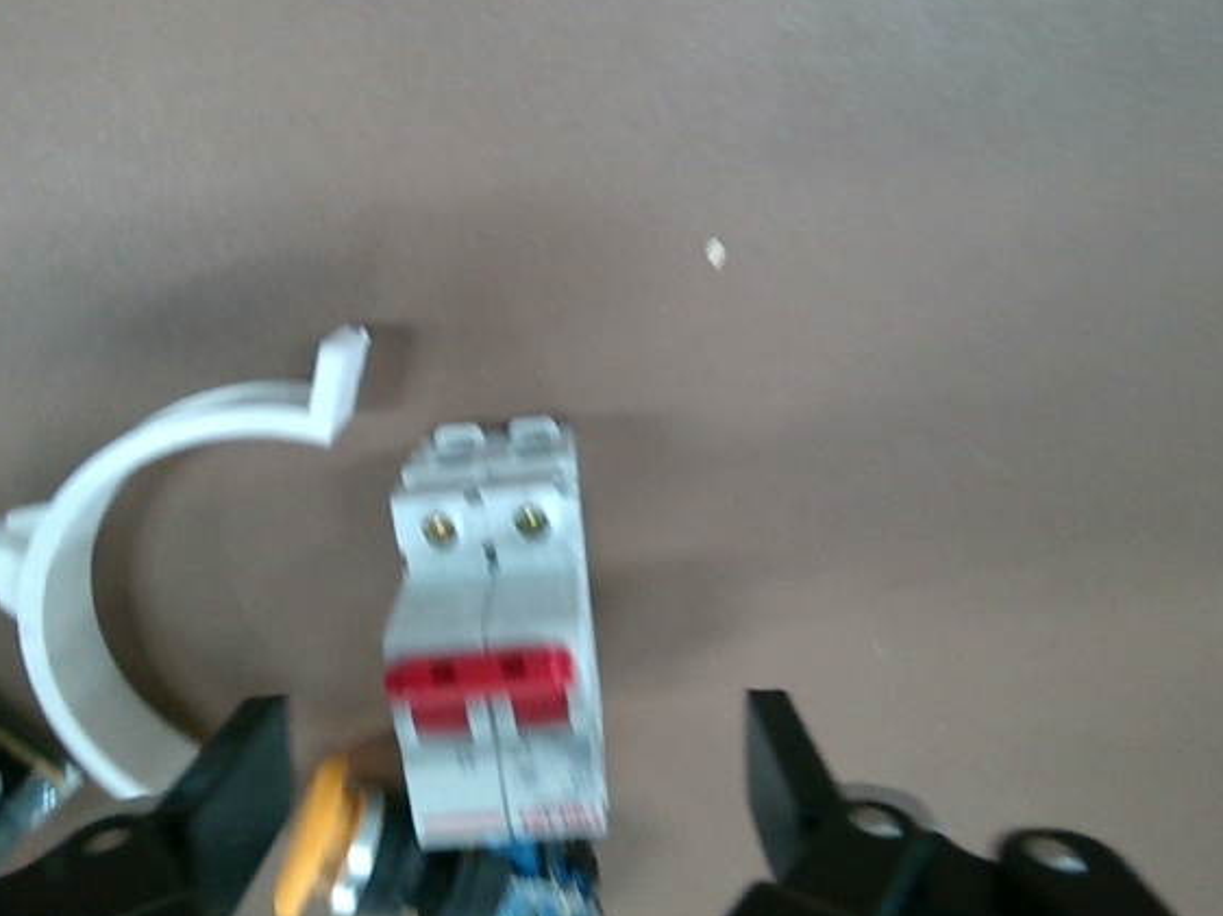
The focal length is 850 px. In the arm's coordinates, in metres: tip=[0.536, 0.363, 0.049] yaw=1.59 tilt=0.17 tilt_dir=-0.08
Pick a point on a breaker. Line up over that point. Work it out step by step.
Breaker: pixel (492, 632)
Spot straight below the gripper: (517, 714)
Gap right in the picture ~ -0.003 m
Gap up in the picture ~ 0.025 m
Picture right, in the arm's axes = (cos(yaw), sin(yaw)) = (cos(1.59), sin(1.59)) = (-0.019, 1.000)
Picture up, in the arm's axes = (-sin(yaw), cos(yaw)) = (-1.000, -0.019)
Move = gap right * picture right + gap up * picture up = -0.003 * (-0.019, 1.000) + 0.025 * (-1.000, -0.019) = (-0.025, -0.003) m
Goal = tip + move = (0.536, 0.363) + (-0.025, -0.003) = (0.511, 0.360) m
Distance to move = sqrt((-0.025)**2 + (-0.003)**2) = 0.025 m
Lined up to begin with (within 0.02 m)? 0.025 >= 0.02, so no
